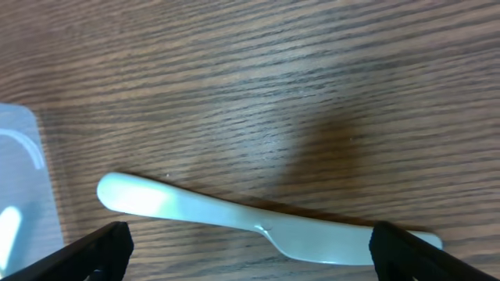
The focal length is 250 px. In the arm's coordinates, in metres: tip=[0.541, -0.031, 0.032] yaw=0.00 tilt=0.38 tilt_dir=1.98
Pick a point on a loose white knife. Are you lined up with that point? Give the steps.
Loose white knife: pixel (235, 215)
Spot straight below the gripper: (259, 200)
Error right in the image ≈ -0.012 m
Error up in the image ≈ -0.008 m
Image right, in the arm's axes = (cos(yaw), sin(yaw)) = (cos(0.00), sin(0.00)) = (1.000, 0.000)
Image up, in the arm's axes = (-sin(yaw), cos(yaw)) = (0.000, 1.000)
Move = error right * image right + error up * image up = -0.012 * (1.000, 0.000) + (-0.008) * (0.000, 1.000) = (-0.012, -0.008) m
New position = tip + move = (0.541, -0.031) + (-0.012, -0.008) = (0.529, -0.039) m
Length of the move = sqrt((-0.012)^2 + (-0.008)^2) = 0.014 m
Lined up (within 0.02 m)? 0.014 < 0.02, so yes
